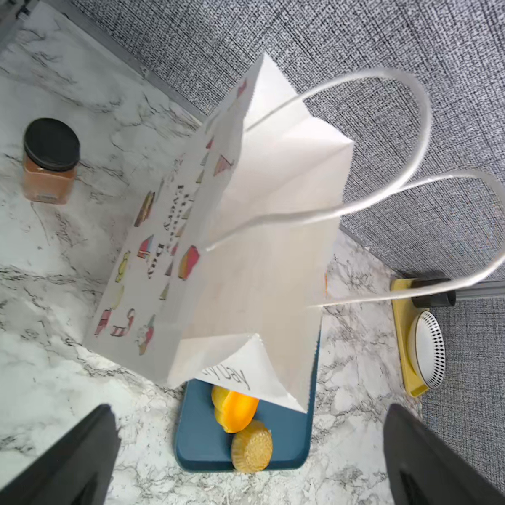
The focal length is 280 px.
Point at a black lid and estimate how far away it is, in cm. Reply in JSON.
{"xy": [49, 141], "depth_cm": 25.3}
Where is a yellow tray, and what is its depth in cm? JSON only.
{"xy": [405, 311], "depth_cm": 82.3}
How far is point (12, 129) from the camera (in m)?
0.325
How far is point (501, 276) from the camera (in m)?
0.797
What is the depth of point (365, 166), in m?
0.565
